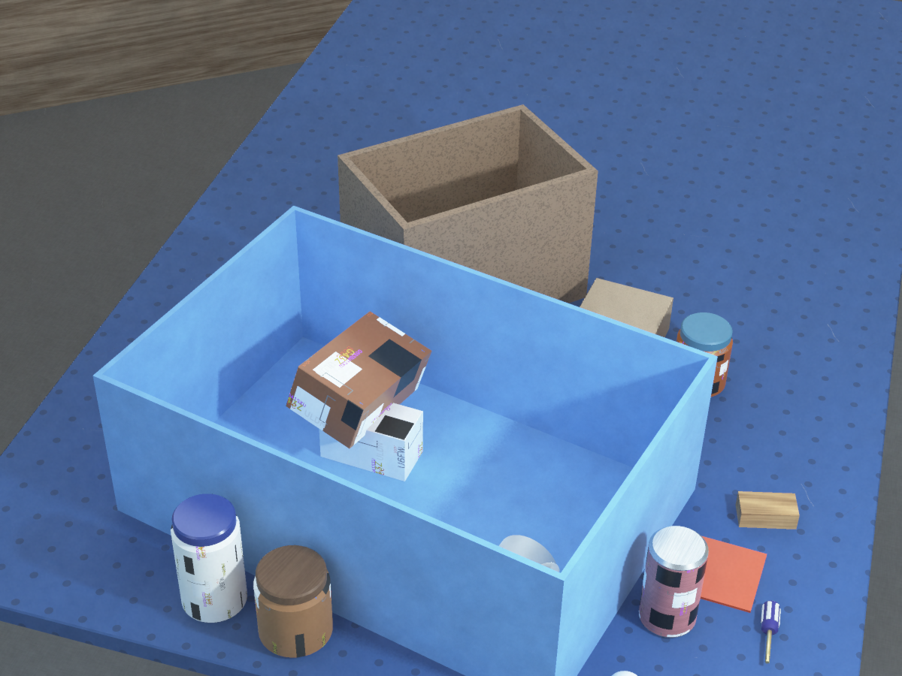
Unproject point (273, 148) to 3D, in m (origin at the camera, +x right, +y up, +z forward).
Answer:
(-0.297, 0.317, 2.467)

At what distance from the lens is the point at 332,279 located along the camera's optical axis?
1981 mm

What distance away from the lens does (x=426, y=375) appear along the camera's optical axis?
1.994 m

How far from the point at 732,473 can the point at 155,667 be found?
121.6 cm

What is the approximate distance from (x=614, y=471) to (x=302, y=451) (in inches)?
15.79

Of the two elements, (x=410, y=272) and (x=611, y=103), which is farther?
(x=611, y=103)

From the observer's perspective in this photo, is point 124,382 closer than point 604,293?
Yes

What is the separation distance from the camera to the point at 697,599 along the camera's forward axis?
1652 mm

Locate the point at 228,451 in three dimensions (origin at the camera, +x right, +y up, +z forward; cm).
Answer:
(-24.6, -12.6, 162.9)

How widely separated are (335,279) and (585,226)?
36.6 centimetres

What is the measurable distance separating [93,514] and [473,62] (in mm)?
1240

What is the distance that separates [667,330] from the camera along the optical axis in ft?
6.885

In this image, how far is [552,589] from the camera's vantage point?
147.2 centimetres

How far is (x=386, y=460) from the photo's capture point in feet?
6.076

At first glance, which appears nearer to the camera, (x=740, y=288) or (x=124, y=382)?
(x=124, y=382)

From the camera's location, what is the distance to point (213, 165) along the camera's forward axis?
3.869 metres

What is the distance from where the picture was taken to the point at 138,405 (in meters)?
1.668
